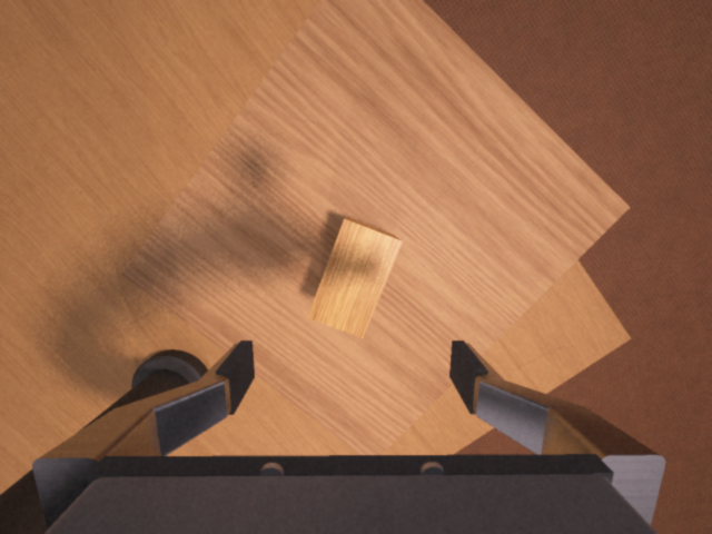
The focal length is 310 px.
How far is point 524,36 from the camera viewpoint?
2.832 feet

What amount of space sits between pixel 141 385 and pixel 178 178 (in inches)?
9.03

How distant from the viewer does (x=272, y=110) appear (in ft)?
1.09

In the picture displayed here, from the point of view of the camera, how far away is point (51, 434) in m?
0.41

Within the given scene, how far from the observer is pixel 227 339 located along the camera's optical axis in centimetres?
38.2

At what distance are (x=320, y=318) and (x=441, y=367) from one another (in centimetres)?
18.3

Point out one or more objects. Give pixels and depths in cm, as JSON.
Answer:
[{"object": "block", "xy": [355, 277], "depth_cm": 28.7}]

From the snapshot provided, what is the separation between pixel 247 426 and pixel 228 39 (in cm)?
45.1

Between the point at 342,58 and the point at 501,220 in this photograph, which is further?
the point at 501,220

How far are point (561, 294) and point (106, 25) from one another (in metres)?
0.58

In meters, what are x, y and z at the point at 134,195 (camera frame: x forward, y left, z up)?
(0.352, 0.251, 0.081)

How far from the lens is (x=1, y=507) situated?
7.53 inches

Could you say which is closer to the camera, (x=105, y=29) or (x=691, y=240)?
(x=105, y=29)

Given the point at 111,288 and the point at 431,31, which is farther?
the point at 111,288

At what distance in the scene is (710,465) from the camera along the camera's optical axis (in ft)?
3.63

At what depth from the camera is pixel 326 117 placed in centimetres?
33.4

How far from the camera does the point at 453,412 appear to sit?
39.8 centimetres

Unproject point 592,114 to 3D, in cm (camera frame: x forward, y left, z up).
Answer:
(89.8, -68.2, 44.1)
